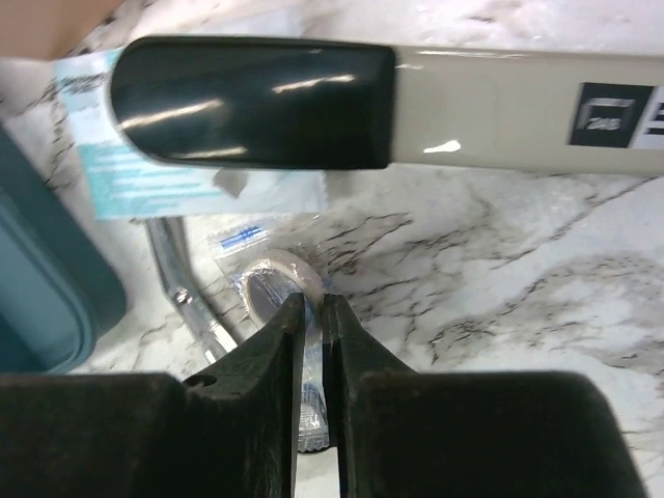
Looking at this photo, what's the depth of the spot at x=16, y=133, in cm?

16.5 centimetres

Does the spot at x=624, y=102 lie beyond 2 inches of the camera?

yep

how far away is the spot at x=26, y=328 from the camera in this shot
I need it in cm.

19.8 centimetres

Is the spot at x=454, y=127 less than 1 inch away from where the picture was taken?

nope

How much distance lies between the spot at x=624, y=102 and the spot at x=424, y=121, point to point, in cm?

4.2 centimetres

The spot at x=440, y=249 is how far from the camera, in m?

0.145 metres

